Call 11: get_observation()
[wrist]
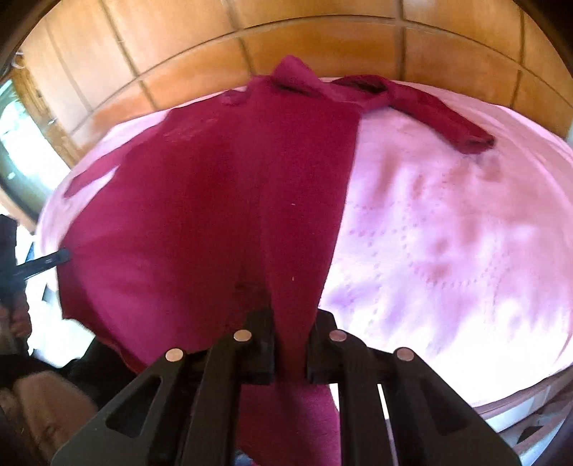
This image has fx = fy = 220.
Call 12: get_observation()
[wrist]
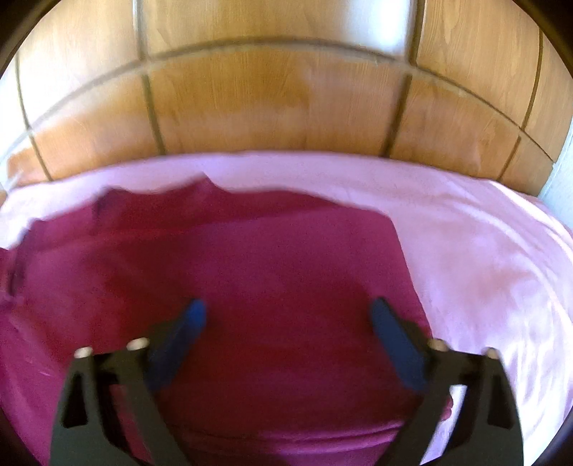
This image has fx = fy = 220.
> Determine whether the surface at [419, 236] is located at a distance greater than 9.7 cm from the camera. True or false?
True.
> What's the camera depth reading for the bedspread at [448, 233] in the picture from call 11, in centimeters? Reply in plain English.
13.6 cm, roughly.
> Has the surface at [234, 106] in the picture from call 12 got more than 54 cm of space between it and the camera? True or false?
False.
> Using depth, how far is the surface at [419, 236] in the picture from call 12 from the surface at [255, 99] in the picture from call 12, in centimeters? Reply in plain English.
roughly 28.3 cm
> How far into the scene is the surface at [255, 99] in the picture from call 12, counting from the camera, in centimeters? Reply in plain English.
Approximately 27.1 cm.
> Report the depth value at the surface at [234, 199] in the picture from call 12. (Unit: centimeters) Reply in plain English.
19.8 cm or so.
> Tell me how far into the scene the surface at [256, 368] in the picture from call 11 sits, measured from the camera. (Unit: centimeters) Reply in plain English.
Maybe 6.3 cm.
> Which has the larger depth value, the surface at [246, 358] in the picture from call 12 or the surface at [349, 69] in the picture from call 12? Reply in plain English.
The surface at [349, 69] in the picture from call 12 lies farther out.
